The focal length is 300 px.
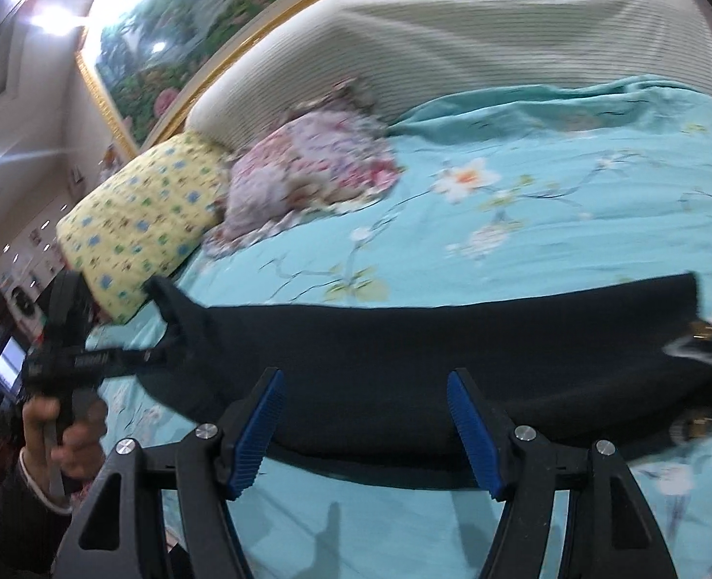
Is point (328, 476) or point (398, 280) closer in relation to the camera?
point (328, 476)

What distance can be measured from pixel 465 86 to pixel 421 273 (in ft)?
1.35

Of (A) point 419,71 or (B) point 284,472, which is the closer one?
(B) point 284,472

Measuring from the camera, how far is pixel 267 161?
0.58 meters

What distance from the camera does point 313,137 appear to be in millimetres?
530

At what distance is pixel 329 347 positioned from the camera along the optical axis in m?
0.26

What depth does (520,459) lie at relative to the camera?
0.06 meters

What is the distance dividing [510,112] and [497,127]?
0.124 feet

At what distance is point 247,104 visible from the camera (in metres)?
0.59

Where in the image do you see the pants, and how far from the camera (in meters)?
(417, 363), 0.206 meters

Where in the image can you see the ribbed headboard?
(466, 37)

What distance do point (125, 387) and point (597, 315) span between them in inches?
26.99

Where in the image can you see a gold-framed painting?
(183, 37)

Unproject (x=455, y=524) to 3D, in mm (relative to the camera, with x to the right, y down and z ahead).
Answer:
(52, 127, 119)

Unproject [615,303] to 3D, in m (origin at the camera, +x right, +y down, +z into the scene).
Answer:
(0.169, 0.008, 0.141)

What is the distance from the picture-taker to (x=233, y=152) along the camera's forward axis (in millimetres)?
710

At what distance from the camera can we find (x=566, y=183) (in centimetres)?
26.8

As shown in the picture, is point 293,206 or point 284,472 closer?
point 284,472

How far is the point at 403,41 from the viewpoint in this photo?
1.355ft

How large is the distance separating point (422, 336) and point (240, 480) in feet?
0.57
